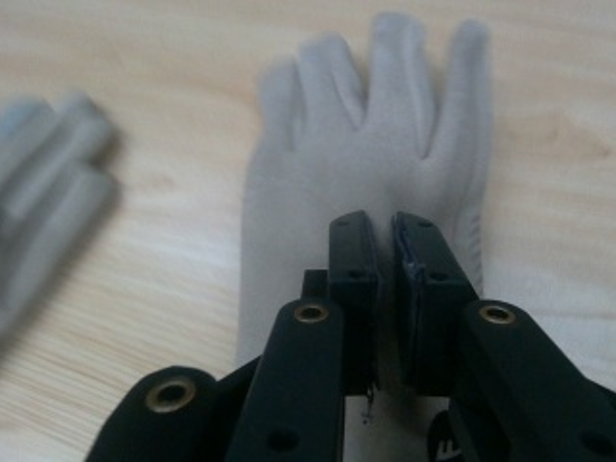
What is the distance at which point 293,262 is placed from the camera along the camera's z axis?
10.4cm

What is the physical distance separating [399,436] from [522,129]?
0.140 meters

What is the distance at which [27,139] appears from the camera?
0.576 feet

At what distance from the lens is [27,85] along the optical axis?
21.8 centimetres

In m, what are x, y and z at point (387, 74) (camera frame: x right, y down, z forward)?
(0.027, -0.053, 0.140)

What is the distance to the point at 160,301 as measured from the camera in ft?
0.487

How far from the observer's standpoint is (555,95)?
175 millimetres

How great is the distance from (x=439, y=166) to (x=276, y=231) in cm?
4.5

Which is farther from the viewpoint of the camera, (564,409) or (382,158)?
(382,158)

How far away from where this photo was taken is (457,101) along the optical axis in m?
0.129

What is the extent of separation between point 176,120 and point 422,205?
134mm

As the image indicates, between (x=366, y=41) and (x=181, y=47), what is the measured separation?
0.095 m

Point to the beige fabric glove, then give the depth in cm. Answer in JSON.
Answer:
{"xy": [18, 193], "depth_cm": 15.9}

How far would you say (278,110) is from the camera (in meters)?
0.148

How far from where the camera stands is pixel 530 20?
0.202m

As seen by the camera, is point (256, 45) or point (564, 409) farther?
point (256, 45)

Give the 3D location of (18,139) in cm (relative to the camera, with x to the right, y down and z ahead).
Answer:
(-11.6, -3.7, 17.5)
